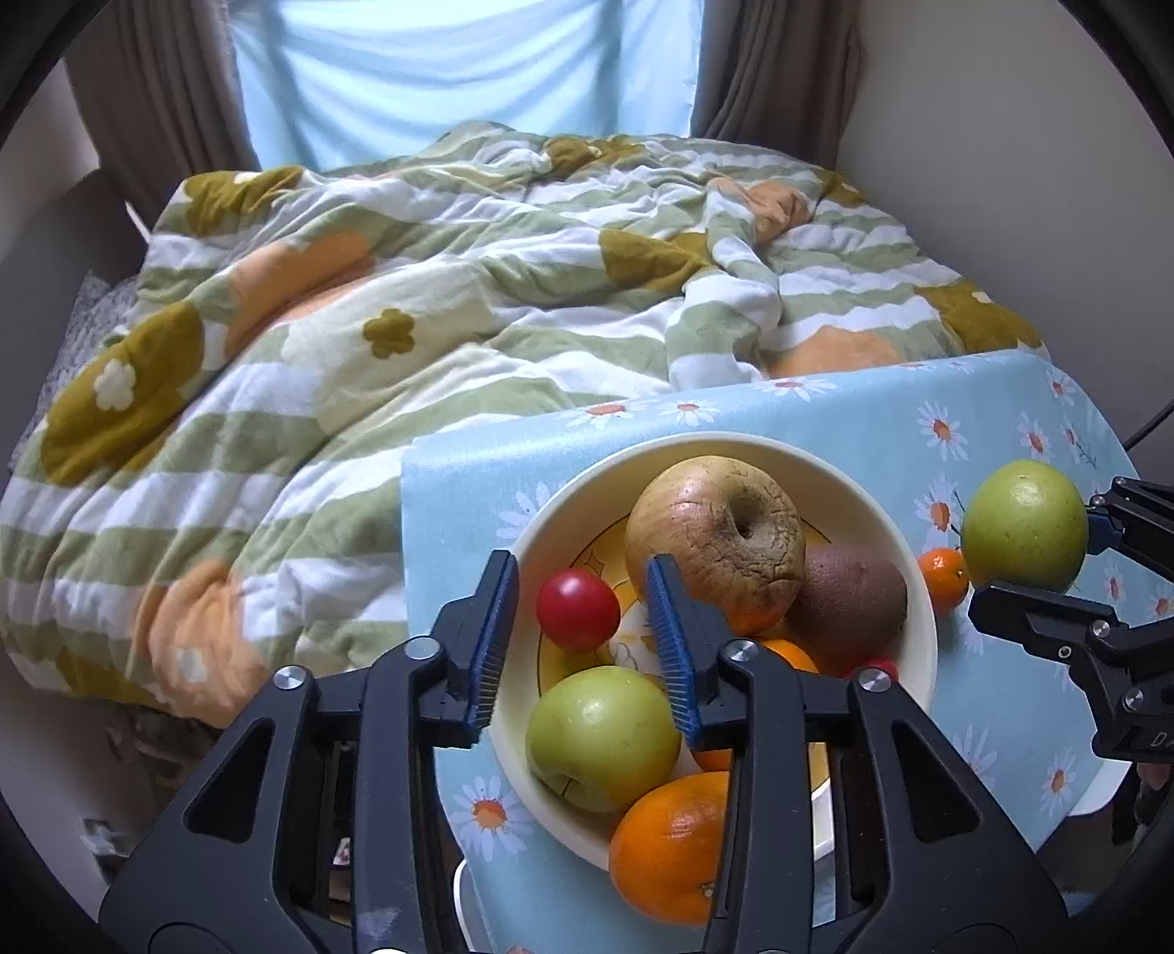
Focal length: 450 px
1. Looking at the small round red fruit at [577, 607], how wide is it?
3.4 cm
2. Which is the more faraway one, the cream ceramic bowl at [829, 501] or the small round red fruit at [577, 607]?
The cream ceramic bowl
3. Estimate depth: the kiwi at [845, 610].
15.5 cm
